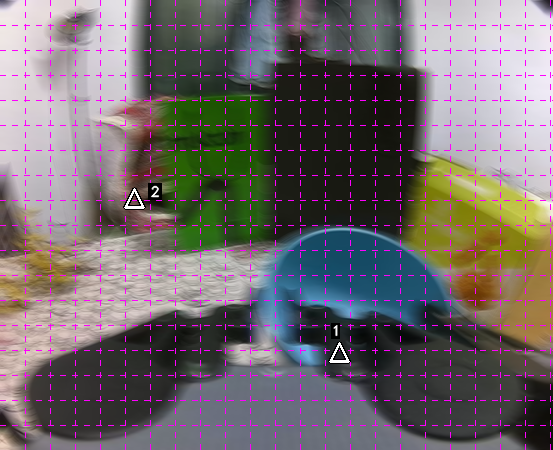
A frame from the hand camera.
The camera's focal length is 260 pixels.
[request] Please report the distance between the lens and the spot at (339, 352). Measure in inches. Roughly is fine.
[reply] From the viewpoint of this photo, the spot at (339, 352) is 3 in away.
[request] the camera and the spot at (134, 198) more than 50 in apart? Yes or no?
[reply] no
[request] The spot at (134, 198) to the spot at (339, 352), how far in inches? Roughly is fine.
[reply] The vector from the spot at (134, 198) to the spot at (339, 352) has a length of 36 in.
